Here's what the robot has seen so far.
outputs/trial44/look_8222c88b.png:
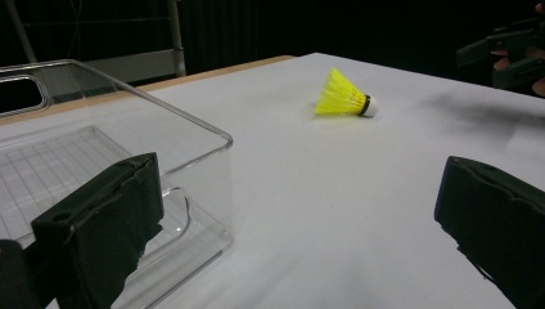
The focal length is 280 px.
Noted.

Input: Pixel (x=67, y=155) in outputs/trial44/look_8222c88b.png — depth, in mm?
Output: 274 mm, roughly.
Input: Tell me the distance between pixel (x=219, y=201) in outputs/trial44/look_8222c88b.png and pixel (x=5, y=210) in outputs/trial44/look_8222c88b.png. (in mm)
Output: Estimated: 178 mm.
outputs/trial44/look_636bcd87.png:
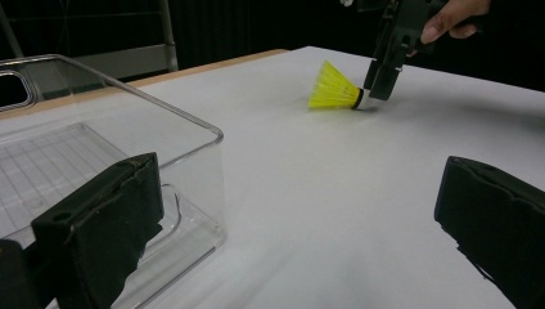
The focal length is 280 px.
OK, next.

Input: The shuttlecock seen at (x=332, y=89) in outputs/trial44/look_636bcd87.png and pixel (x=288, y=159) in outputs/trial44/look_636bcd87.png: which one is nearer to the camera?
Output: Pixel (x=288, y=159) in outputs/trial44/look_636bcd87.png sits closer.
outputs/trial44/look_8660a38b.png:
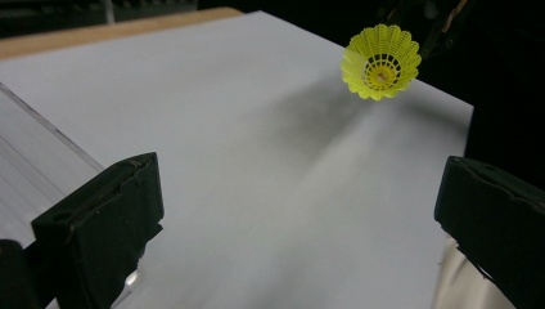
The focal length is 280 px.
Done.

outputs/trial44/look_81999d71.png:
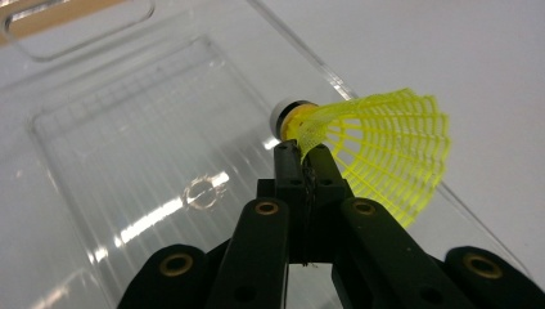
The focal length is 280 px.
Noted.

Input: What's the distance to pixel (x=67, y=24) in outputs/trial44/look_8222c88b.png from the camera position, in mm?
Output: Estimated at 1218 mm.
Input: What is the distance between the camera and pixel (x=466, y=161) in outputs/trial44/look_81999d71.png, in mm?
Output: 204 mm or so.
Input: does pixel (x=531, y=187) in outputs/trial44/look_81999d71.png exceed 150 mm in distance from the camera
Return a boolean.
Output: true
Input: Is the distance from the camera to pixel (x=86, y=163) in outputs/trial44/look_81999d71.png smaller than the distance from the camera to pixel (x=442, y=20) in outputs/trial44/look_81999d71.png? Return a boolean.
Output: true
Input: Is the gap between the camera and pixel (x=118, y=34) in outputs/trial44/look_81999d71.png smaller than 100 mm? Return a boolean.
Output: false
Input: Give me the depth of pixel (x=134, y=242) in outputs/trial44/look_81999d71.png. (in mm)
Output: Estimated at 173 mm.
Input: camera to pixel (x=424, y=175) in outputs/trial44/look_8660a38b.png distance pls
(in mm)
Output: Maybe 334 mm.
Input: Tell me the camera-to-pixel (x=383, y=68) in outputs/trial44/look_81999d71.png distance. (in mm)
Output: Around 236 mm.
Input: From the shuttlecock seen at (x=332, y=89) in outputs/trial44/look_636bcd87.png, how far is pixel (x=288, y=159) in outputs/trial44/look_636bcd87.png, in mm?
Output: Somewhere around 138 mm.
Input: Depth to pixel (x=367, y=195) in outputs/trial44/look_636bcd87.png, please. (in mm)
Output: The depth is 232 mm.
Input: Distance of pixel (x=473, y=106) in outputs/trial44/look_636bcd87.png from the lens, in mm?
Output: About 414 mm from the camera.
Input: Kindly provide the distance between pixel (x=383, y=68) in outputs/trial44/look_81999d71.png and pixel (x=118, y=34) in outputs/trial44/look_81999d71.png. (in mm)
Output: Approximately 229 mm.
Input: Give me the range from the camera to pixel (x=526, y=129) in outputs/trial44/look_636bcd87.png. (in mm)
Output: Roughly 355 mm.
